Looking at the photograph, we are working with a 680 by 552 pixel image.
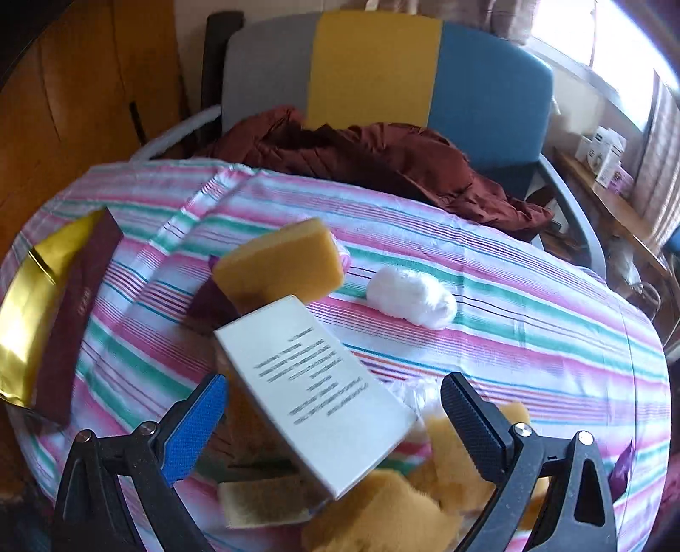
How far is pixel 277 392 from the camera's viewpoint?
10.4 centimetres

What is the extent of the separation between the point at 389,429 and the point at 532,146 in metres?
0.863

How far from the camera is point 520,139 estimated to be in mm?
514

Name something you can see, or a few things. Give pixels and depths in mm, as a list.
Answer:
- white cotton wad [412, 297]: 193 mm
- dark red garment [361, 157]: 369 mm
- yellow sponge [281, 263]: 154 mm
- purple wrapper [208, 302]: 196 mm
- white box [315, 391]: 107 mm

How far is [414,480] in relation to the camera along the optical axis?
0.414 ft

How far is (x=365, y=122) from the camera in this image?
2.180ft

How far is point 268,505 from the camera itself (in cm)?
10.6

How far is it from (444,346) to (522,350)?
0.288 ft

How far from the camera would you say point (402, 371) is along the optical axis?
18.9 centimetres

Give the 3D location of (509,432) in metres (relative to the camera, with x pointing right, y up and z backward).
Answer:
(0.058, -0.046, -0.064)

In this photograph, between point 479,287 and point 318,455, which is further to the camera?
point 479,287

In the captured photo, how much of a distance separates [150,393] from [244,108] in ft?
3.173

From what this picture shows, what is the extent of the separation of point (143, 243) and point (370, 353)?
0.296m

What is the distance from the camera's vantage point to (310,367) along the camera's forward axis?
0.378 ft

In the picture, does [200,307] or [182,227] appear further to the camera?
[182,227]

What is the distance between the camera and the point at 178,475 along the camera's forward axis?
5.6 cm

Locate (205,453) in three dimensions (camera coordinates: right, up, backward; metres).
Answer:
(-0.091, -0.111, -0.144)

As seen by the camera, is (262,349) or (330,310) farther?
(330,310)
